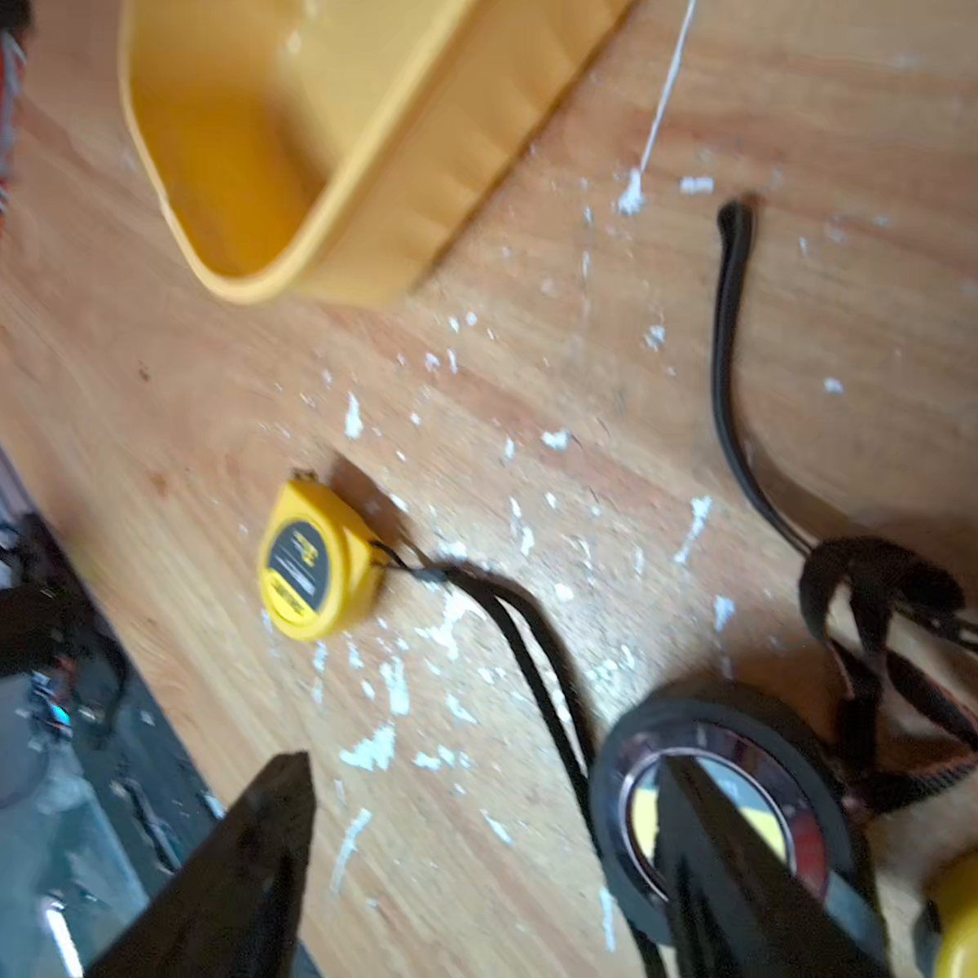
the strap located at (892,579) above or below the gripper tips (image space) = above
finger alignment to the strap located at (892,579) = right: 0.09 m and up: 0.01 m
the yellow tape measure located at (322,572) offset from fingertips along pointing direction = 0.12 m
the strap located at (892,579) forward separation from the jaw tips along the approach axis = 0.04 m
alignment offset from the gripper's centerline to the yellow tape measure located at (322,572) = left: 0.07 m and down: 0.04 m
